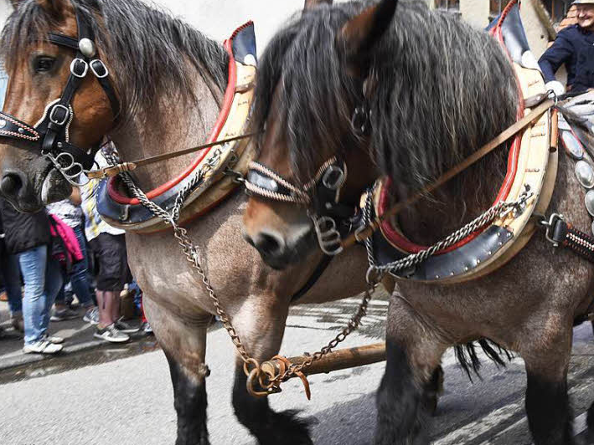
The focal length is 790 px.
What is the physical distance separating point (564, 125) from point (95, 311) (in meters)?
5.13

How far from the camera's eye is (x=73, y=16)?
8.85ft

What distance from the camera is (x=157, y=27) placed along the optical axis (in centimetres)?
286

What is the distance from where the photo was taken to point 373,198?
241cm

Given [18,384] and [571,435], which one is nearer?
[571,435]

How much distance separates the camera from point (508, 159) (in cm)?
230

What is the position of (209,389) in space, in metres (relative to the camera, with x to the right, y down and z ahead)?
(-0.52, 1.00, 4.72)

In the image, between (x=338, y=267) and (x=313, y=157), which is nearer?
(x=313, y=157)

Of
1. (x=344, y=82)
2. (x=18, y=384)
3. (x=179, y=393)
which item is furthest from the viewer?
(x=18, y=384)

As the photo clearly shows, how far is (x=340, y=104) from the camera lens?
201 centimetres

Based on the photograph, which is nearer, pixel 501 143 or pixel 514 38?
pixel 501 143

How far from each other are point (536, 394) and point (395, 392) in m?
0.44

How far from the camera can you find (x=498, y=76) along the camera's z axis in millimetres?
2269

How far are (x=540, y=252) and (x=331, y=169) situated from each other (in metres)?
0.73

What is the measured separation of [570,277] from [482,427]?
1.57 m

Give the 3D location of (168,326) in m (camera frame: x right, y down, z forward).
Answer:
(-0.48, 0.39, 2.97)

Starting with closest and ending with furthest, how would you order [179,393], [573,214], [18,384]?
[573,214] < [179,393] < [18,384]

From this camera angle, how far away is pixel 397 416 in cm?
247

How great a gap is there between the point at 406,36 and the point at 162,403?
307 centimetres

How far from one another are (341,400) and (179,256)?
1846 mm

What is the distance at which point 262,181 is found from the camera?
2070 mm

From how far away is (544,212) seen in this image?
2.31m

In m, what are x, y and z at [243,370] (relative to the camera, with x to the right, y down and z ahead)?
(-0.20, 0.55, 2.94)
